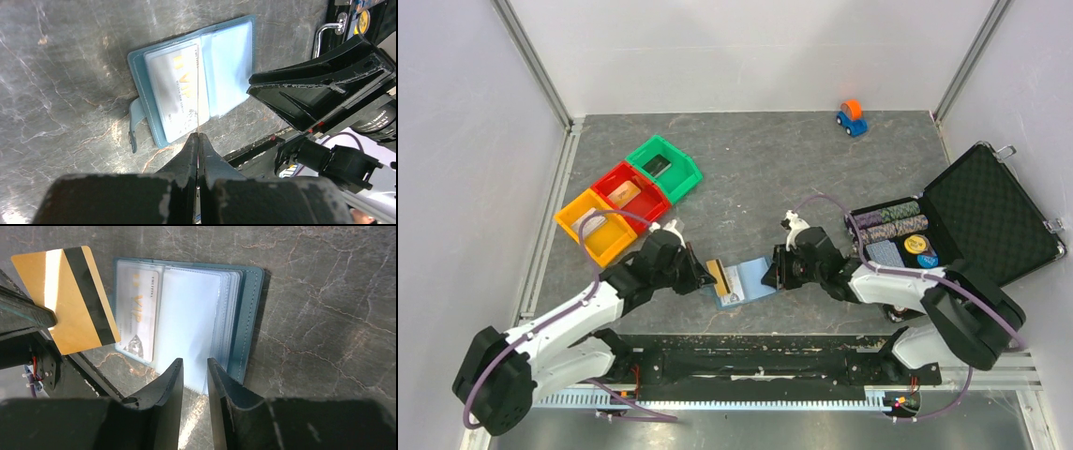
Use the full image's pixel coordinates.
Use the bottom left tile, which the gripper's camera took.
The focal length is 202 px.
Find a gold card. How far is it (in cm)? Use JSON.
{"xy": [69, 300], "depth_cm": 16.2}
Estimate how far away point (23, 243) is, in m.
0.34
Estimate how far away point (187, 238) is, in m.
0.16
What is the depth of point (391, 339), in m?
0.10
